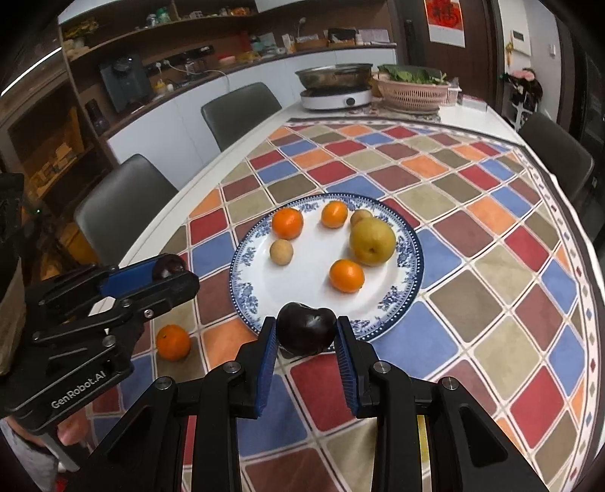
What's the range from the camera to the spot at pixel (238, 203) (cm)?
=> 37.8 centimeters
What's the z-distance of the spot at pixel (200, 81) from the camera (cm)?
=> 84.4 centimeters
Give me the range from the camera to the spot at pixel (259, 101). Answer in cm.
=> 80.7 centimeters
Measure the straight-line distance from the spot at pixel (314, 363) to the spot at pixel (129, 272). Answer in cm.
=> 16.6 centimeters
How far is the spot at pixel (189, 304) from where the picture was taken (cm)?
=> 26.3 centimeters
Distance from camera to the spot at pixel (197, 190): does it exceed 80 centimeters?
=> No
